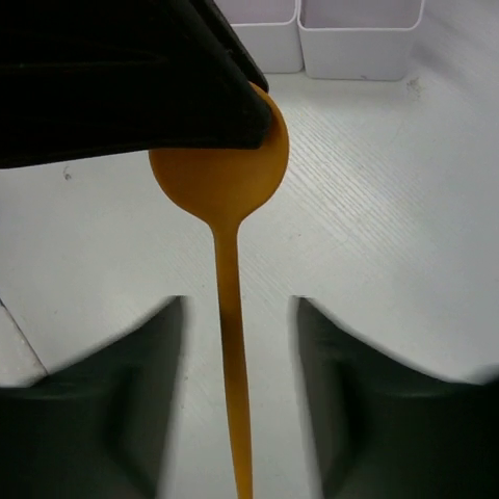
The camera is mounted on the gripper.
[request] From the fingertips, how far forward (along the gripper axis) is the white tray at pixel (353,38)? In inches, please. Say it as you would aloud.
[reply] ten inches
[request] The distance from the gripper fingertips to the orange spoon is what? In inches, please. Say it as you would aloud.
[reply] two inches
[request] Relative to the gripper, is the white tray at pixel (353,38) on the left?
[reply] nope
